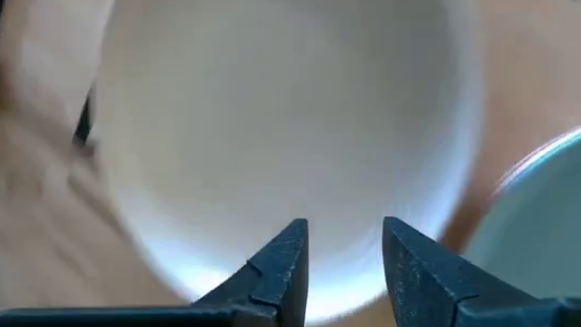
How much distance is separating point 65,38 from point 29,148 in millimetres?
173

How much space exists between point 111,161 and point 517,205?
20.9 centimetres

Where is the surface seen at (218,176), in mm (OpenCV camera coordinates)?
(-43, 8, 216)

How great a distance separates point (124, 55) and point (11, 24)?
462 mm

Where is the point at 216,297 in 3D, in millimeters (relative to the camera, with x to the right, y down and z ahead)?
(-13, 23, 61)

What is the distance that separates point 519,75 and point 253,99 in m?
0.137

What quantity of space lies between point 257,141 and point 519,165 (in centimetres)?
13.8

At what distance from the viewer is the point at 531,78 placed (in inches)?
6.00

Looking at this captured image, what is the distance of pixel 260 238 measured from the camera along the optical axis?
0.662 feet

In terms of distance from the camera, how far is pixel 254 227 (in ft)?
0.672

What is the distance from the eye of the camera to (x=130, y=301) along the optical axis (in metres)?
0.480

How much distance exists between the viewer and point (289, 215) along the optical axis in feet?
0.660

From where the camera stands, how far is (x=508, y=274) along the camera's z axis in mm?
148

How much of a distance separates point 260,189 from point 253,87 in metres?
0.060

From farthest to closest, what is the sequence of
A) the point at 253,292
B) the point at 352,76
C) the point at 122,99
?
the point at 122,99, the point at 352,76, the point at 253,292

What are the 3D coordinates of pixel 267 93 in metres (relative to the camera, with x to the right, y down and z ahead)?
(-0.013, -0.040, 0.206)

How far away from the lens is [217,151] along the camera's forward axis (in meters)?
0.217

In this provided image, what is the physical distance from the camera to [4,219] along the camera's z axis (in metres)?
0.577

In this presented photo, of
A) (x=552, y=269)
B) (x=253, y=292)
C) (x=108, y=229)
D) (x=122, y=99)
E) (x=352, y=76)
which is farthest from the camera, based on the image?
(x=108, y=229)

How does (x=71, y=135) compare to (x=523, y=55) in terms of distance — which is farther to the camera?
(x=71, y=135)

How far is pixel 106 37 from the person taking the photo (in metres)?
0.200

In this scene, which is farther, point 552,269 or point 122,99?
point 122,99
